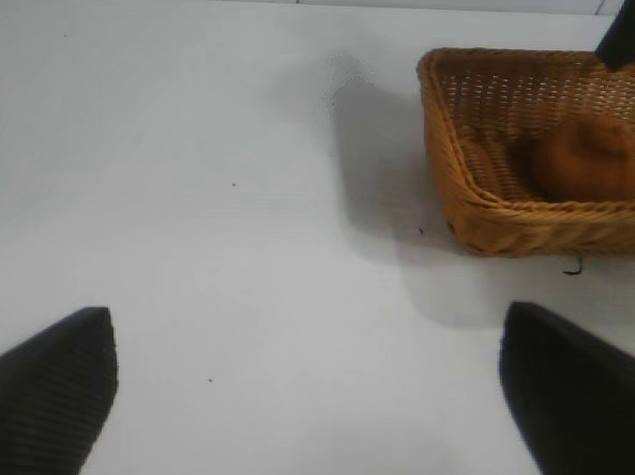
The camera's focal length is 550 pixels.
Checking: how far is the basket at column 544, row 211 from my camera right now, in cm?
37.5 cm
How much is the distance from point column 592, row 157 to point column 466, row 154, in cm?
10.4 cm
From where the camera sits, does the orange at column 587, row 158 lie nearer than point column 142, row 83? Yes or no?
yes
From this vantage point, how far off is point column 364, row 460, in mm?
347 mm
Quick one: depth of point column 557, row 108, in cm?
51.9 cm
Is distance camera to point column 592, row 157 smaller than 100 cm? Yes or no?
yes
